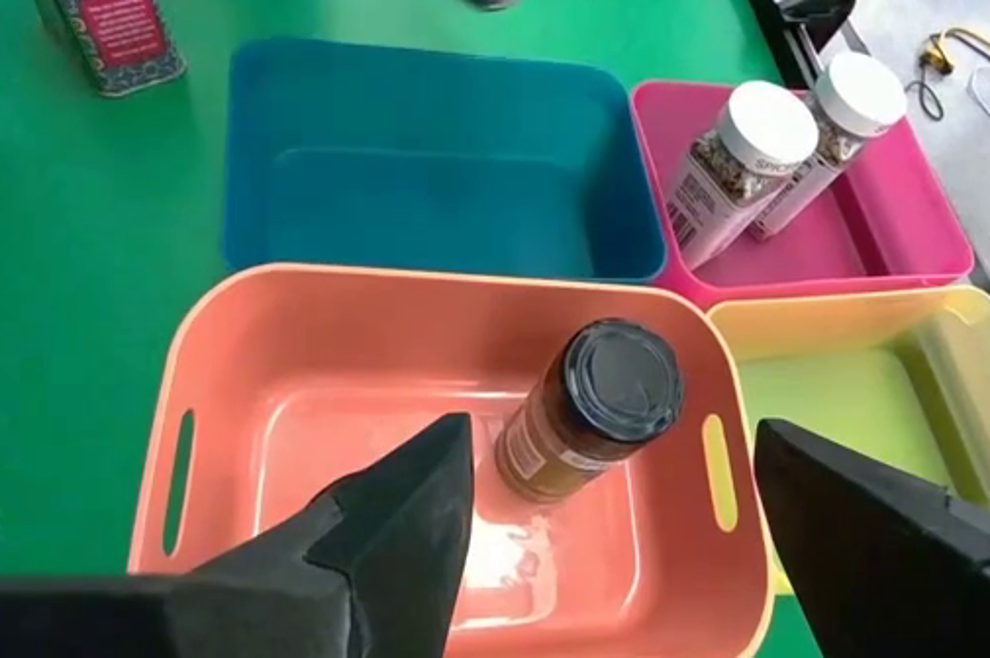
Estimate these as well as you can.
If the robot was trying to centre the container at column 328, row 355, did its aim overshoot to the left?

no

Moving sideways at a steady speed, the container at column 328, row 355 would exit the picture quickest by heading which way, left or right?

left

